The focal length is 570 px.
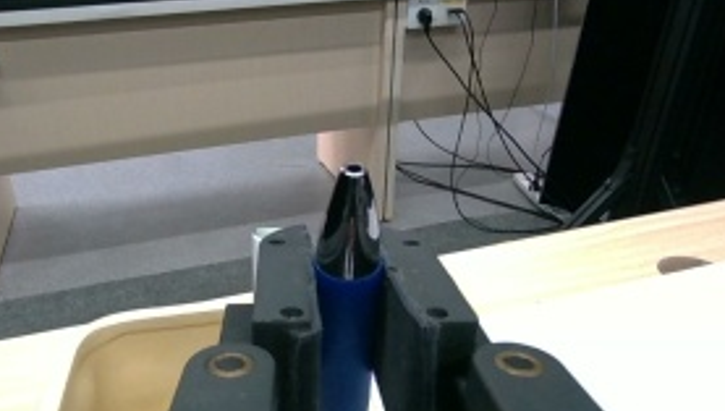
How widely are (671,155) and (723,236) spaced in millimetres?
971

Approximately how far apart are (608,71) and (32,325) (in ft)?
4.975

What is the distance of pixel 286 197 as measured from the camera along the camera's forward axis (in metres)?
2.021

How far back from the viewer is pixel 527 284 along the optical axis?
42.6 cm

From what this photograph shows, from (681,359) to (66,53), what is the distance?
1.387 metres

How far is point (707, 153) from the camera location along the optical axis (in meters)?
1.328

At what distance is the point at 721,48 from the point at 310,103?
0.929 meters

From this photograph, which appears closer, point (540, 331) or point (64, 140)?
point (540, 331)

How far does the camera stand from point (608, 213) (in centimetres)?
149.5

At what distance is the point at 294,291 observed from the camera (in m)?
0.085

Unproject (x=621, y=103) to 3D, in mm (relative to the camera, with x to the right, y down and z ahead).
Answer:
(588, -232, 1398)

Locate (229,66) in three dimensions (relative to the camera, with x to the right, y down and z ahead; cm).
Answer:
(-34.8, -35.9, 145.9)

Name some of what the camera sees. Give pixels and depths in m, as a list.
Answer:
- blue pen (349, 315): 0.094 m

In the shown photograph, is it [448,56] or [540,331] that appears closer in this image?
[540,331]

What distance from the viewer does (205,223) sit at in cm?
184.0

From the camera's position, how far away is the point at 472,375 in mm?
72

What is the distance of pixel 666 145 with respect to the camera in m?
1.352

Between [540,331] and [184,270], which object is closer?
[540,331]
